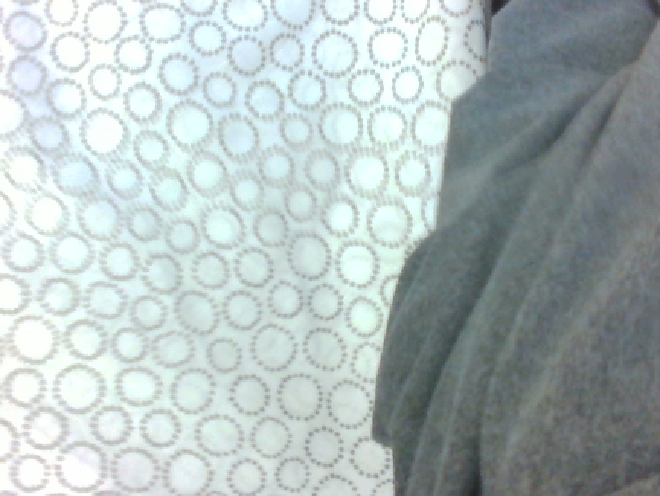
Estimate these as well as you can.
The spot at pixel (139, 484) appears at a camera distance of 33.0 cm.
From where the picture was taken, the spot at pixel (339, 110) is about 33.2 cm away.
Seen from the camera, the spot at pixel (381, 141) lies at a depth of 33.2 cm.
